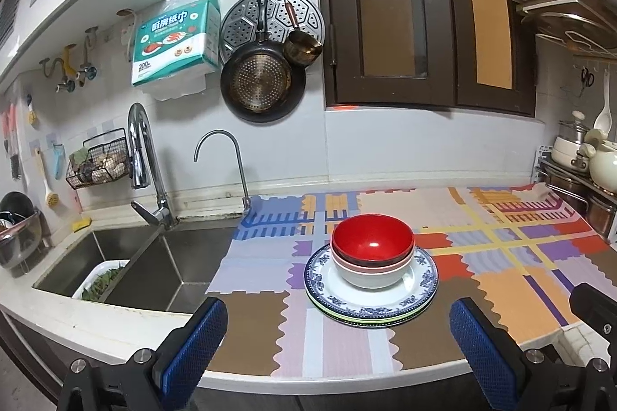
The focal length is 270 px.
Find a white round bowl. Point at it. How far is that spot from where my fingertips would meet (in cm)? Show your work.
Where the fingertips would meet: at (337, 292), depth ≈ 13.1 cm
White round bowl: at (359, 280), depth ≈ 37.6 cm
Ahead = object depth − fingertip depth = 37.6 − 13.1 = 24.5 cm
Right of the fingertips ≈ 3.1 cm
Down from the fingertips ≈ 4.7 cm
Total distance = √(ahead² + right² + down²) = √(24.5² + 3.1² + 4.7²) = 25.1 cm
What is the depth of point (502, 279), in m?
0.414
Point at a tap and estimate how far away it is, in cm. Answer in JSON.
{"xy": [138, 121], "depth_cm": 43.3}
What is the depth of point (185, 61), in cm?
46.5
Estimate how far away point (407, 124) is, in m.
0.702
